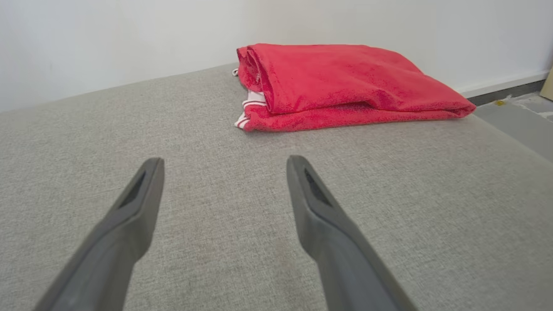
**At which pixel can you see a plain pale wall, and how far away, in inches? Write "can't see it" for anything that's not in the picture.**
<85, 2>, 19.2 inches

**What's the z-distance of the point at <200, 172> from the camera (inches)? Number only.**
9.4

**Tell me which of the point at <479, 238> and the point at <263, 163> sits nearer to the lens.**
point at <479, 238>

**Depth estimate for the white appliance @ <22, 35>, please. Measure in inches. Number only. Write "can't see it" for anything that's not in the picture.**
can't see it

